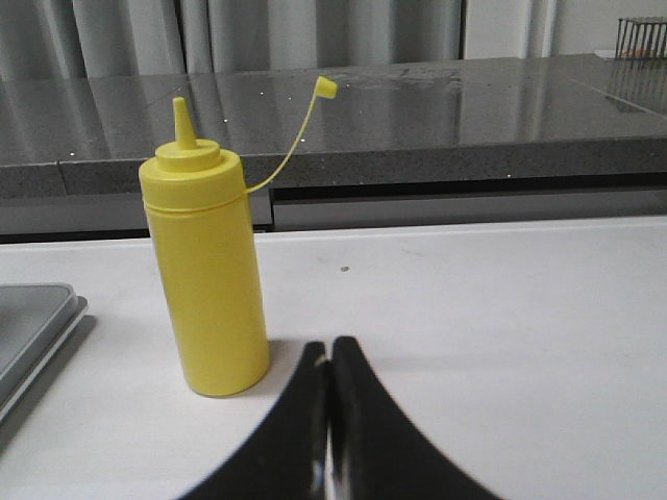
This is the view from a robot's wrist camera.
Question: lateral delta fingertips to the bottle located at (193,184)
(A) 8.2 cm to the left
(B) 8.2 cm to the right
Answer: (A)

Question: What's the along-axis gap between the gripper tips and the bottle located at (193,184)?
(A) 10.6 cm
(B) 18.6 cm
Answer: (B)

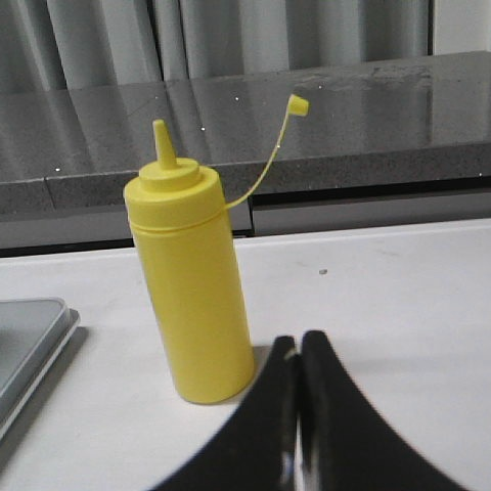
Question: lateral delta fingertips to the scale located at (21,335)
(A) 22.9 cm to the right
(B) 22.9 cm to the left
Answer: (B)

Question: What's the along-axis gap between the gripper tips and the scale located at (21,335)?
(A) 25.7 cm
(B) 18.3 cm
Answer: (A)

